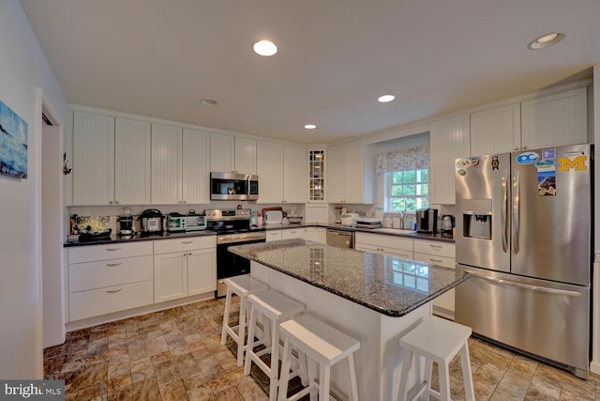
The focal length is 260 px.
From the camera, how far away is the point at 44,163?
7.75 feet

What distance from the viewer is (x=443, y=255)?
291 cm

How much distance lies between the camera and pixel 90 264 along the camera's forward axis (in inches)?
107

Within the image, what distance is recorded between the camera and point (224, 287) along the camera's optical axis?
11.7 ft

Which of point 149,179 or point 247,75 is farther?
point 149,179

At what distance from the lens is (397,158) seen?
418cm

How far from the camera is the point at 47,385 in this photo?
1.60m

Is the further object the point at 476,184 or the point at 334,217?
the point at 334,217

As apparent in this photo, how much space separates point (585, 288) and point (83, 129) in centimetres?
494

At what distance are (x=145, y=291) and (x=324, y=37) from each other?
3.16m

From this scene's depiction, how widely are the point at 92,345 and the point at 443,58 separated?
3.85 metres

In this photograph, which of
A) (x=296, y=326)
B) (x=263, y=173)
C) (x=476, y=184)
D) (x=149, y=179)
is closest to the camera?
(x=296, y=326)

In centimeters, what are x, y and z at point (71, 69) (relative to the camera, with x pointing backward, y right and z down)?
(-211, -184, -106)

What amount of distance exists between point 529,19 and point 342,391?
245 centimetres

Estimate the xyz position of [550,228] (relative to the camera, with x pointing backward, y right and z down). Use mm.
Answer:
(-2117, 2029, 228)

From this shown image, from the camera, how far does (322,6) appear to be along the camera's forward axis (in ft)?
4.67

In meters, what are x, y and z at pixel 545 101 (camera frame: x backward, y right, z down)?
(-2.50, 2.34, -0.94)

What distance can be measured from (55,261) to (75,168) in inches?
42.6

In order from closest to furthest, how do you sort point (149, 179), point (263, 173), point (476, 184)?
point (476, 184), point (149, 179), point (263, 173)

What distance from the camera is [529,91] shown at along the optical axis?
2531mm

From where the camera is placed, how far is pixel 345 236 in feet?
13.4

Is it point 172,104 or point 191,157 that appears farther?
point 191,157

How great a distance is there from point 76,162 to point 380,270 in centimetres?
338
